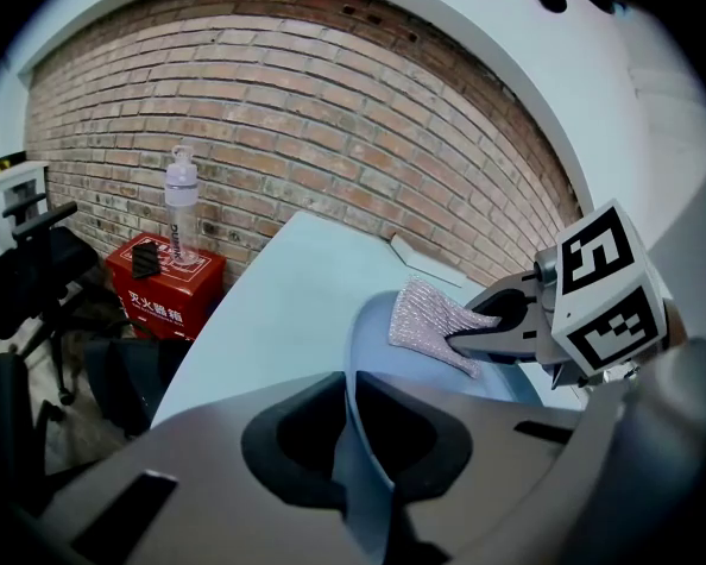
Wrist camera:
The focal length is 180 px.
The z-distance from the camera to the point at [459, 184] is 0.49 m.
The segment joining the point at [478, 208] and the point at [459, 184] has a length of 0.13 m.
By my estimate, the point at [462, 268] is 0.67 m from the camera.
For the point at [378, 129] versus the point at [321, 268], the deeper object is the point at [378, 129].
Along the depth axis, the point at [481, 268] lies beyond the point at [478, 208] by 0.14 m.
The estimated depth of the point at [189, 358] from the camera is 0.09 m.
